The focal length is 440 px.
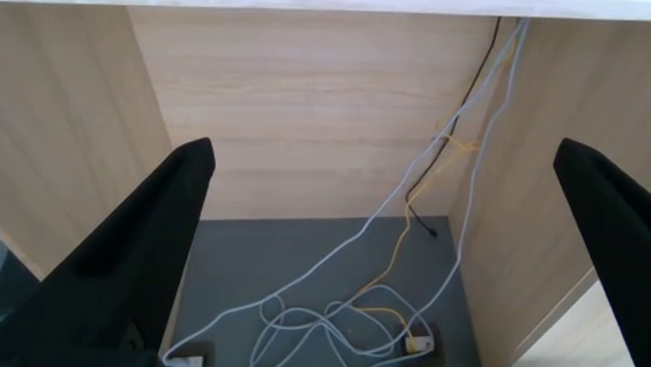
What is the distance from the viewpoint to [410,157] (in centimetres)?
116.7

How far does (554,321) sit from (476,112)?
0.490 m

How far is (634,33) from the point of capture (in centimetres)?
57.1

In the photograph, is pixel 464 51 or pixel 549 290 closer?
pixel 549 290

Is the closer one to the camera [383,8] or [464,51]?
[383,8]

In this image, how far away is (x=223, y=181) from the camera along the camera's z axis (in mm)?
1235

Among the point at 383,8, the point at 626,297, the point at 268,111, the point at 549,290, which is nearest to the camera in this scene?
the point at 626,297

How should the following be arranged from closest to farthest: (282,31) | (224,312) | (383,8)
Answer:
(383,8)
(282,31)
(224,312)

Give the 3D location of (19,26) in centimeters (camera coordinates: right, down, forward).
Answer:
(-37.6, -19.4, 57.3)

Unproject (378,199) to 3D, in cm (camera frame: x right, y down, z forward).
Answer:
(15.5, 4.6, 129.6)

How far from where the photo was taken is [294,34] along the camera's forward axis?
0.902 metres

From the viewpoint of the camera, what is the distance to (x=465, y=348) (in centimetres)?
113.8

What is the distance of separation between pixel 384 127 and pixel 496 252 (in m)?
0.394

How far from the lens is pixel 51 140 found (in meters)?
0.633

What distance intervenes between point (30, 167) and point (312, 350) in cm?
78.3

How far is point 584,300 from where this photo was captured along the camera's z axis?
70.1cm

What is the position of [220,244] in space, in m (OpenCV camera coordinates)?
(-0.297, 0.176, 1.313)

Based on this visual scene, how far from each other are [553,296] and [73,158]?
81.8cm

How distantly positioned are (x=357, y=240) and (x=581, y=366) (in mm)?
630

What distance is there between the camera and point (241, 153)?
1151 mm

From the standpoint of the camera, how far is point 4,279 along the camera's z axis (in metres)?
1.194

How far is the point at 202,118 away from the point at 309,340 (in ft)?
2.001

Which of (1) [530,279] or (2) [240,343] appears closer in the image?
(1) [530,279]
